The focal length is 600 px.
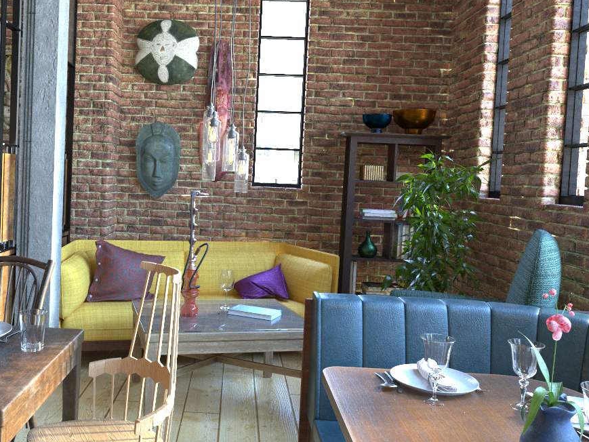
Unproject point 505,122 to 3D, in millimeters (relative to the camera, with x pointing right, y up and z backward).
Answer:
(1325, 628, -3960)

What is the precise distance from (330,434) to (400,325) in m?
0.52

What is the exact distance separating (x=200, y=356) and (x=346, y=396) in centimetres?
181

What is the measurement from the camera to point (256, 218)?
195 inches

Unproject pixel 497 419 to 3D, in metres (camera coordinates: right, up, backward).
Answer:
(0.56, -0.55, -1.76)

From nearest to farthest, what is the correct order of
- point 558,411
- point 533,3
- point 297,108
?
1. point 558,411
2. point 533,3
3. point 297,108

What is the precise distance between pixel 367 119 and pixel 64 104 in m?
2.28

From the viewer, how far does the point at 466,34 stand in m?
4.65

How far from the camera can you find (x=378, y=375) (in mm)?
2043

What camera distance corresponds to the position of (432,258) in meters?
3.80

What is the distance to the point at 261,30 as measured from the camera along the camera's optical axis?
16.3ft

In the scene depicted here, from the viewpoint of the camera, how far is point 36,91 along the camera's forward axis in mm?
3271

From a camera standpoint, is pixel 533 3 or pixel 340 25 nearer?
pixel 533 3

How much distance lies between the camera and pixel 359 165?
5007 millimetres

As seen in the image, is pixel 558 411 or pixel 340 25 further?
pixel 340 25

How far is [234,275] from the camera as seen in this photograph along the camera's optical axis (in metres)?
4.64

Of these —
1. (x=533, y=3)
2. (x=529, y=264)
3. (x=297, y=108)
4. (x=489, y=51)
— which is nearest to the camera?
(x=529, y=264)

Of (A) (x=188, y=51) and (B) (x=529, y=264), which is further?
(A) (x=188, y=51)

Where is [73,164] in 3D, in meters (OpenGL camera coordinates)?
(-1.70, 0.44, -4.43)

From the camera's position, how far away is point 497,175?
4.39m

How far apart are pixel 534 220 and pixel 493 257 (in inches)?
21.8

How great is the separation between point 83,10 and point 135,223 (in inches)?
68.2

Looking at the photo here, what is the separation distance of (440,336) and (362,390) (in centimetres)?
29
